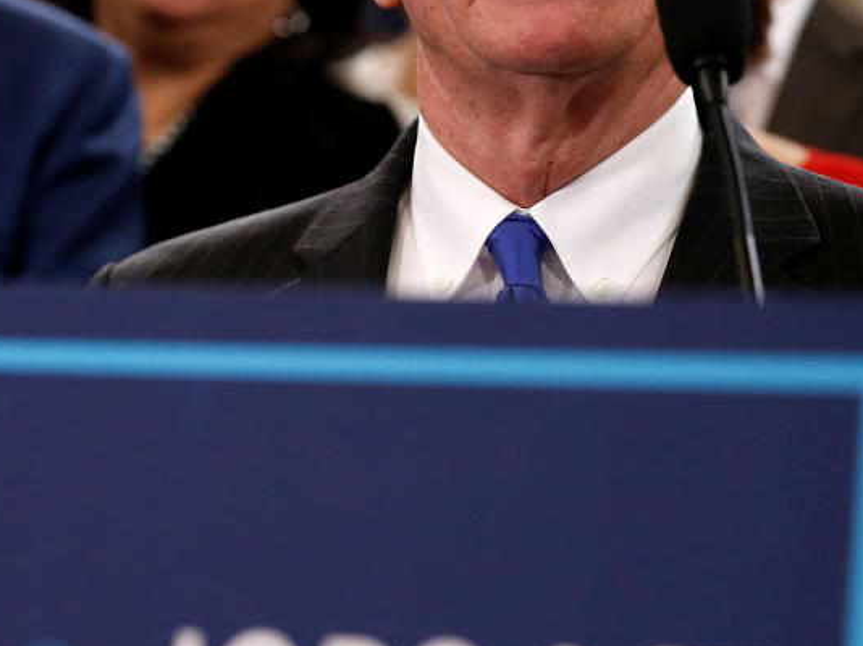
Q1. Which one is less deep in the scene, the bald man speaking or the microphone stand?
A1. The microphone stand is nearer the lens.

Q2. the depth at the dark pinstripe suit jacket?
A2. Approximately 173 centimetres.

